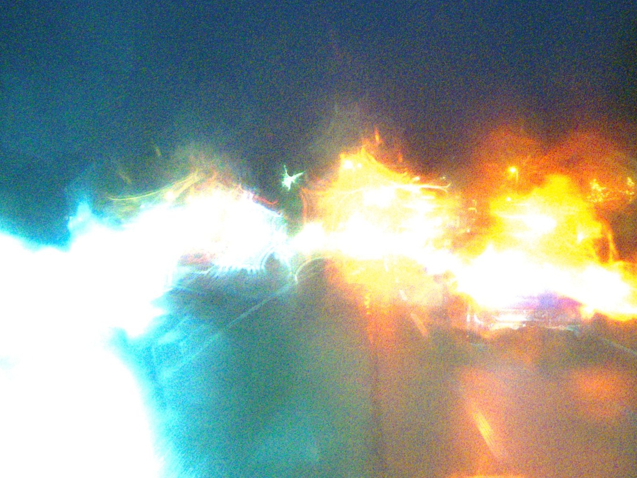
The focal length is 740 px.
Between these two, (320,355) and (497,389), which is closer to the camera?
(497,389)

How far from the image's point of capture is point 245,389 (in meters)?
7.24

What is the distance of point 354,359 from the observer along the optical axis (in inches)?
350

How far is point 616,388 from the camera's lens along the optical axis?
7.29 metres

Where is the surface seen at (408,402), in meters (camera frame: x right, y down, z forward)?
(0.84, 1.44, 6.86)

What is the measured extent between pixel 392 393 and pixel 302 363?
163cm

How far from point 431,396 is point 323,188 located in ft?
189

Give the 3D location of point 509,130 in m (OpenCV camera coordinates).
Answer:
(7.15, -3.88, 27.34)

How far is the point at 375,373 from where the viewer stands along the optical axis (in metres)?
7.98

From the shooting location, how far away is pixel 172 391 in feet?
23.7

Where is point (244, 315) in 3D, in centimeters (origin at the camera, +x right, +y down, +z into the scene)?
(-133, 132, 1361)

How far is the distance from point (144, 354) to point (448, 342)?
3967 millimetres

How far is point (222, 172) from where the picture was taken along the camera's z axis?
2533 inches

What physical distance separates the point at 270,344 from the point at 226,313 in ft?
12.3

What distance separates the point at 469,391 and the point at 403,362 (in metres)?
1.65

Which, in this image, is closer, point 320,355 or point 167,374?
point 167,374

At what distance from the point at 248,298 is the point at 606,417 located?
1143cm

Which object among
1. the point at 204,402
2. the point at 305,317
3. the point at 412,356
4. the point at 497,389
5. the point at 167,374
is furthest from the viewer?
the point at 305,317

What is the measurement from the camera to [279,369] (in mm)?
8097

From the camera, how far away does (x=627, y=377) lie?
7713mm

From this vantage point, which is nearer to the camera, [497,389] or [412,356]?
[497,389]

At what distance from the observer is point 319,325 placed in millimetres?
11725

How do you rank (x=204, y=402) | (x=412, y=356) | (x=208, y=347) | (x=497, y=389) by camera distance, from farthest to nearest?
(x=208, y=347), (x=412, y=356), (x=497, y=389), (x=204, y=402)
